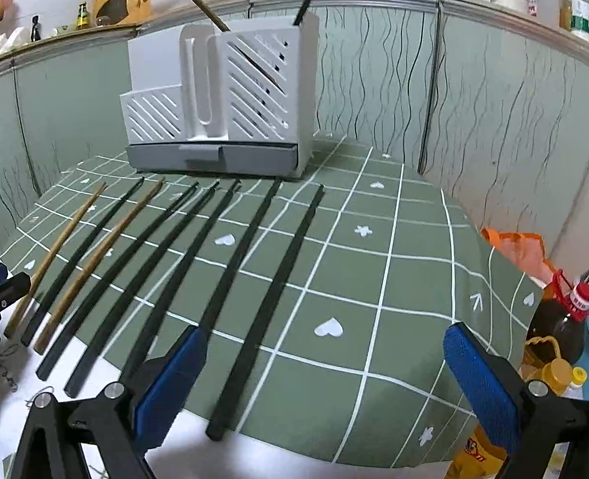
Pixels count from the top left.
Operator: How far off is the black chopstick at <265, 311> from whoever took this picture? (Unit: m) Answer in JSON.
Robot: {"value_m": 0.170}
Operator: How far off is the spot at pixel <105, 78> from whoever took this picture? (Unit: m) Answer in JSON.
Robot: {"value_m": 0.680}
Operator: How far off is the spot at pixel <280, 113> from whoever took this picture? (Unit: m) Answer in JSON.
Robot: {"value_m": 0.278}
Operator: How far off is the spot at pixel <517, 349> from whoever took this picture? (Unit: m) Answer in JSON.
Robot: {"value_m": 0.197}
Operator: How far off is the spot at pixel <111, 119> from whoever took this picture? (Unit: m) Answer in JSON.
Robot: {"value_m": 0.765}
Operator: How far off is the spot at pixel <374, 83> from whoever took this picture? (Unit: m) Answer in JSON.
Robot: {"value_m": 0.576}
